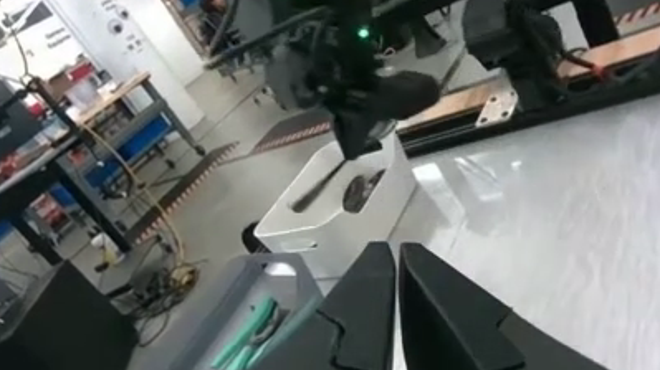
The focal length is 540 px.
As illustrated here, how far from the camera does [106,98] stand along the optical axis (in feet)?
15.151

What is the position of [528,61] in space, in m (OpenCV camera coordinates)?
(0.236, -0.147, 0.625)

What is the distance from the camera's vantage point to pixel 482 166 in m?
0.652

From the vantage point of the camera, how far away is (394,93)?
0.453m

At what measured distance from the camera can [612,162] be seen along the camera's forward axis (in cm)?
51.8

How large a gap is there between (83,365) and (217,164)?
8.402ft

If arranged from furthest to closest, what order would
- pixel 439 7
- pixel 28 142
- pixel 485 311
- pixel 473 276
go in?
1. pixel 28 142
2. pixel 439 7
3. pixel 473 276
4. pixel 485 311

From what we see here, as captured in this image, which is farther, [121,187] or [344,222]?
[121,187]

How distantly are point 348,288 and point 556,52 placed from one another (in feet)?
2.090

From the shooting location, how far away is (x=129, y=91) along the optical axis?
5.039 meters

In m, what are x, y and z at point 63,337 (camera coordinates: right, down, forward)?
(-1.160, 0.667, 2.378)

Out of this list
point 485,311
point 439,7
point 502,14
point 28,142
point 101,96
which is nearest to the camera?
point 485,311

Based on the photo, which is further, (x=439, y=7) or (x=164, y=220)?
(x=164, y=220)

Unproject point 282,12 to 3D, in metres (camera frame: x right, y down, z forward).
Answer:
(-0.037, -0.134, 0.412)

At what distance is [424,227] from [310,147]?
3.250 m

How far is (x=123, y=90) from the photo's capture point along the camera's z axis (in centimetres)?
474.7

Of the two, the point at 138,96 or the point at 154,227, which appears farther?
the point at 138,96

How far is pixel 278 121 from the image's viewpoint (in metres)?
4.814

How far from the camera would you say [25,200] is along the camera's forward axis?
3.115m

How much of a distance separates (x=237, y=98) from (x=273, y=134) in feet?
5.613

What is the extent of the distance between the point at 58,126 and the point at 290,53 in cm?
337.6

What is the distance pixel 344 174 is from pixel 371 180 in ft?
0.149

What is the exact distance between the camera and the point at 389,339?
0.068m
